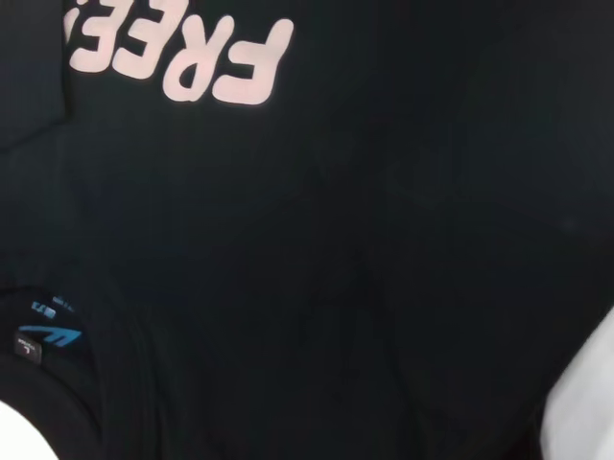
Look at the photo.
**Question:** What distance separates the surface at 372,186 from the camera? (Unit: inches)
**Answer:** Around 9.6 inches.

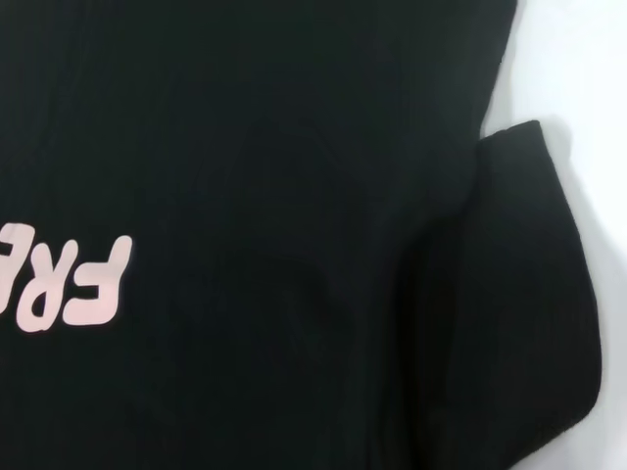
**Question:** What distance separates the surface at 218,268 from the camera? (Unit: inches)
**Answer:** Around 10.8 inches.

